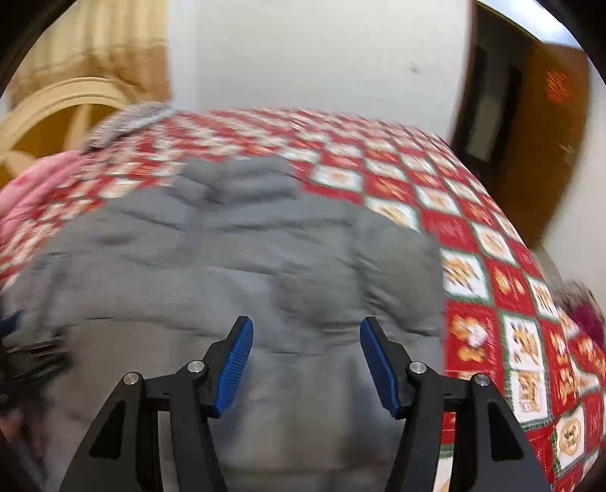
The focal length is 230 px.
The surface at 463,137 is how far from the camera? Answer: 101.5 in
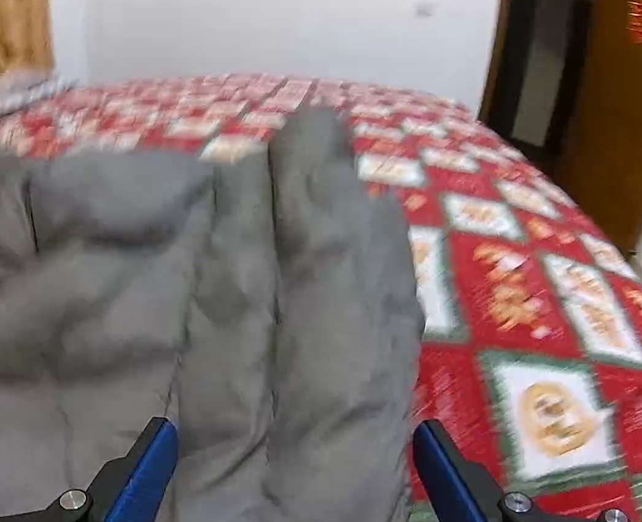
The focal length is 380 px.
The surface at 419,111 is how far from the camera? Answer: 30.9 in
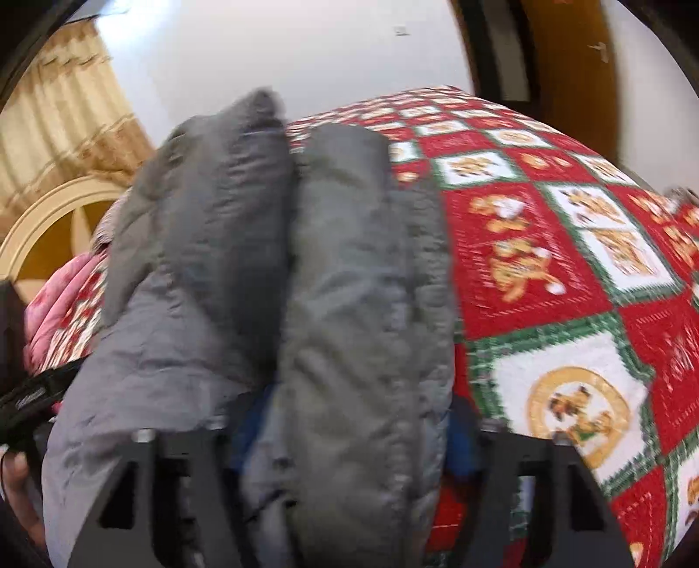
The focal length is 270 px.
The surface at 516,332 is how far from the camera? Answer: 4.0 in
